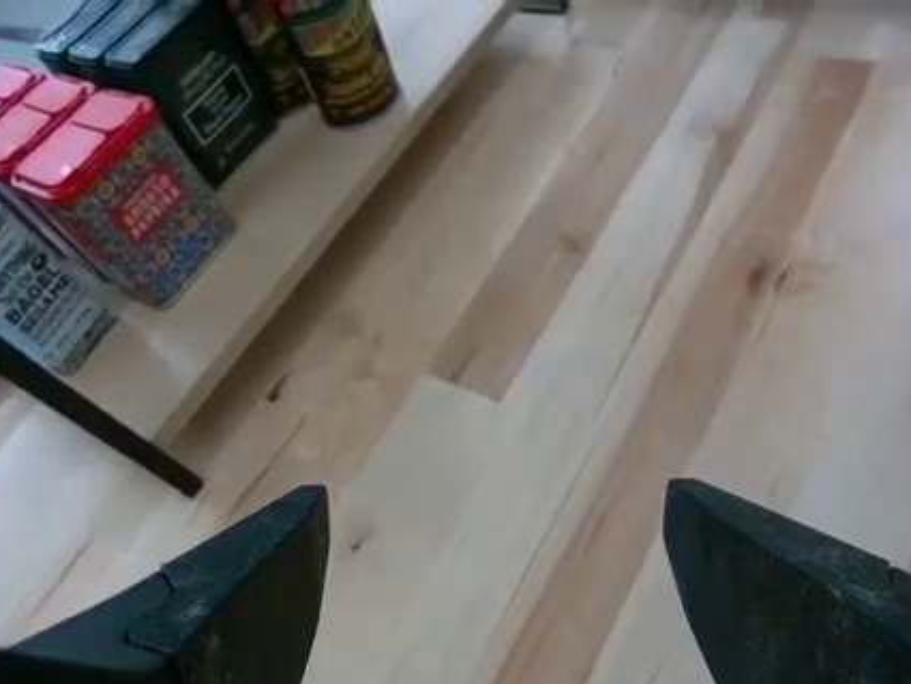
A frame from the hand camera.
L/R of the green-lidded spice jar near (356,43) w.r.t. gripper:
Left
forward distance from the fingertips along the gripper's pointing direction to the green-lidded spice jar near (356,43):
30.2 centimetres
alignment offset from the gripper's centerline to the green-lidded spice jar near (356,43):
Left 4.7 centimetres / up 10.3 centimetres
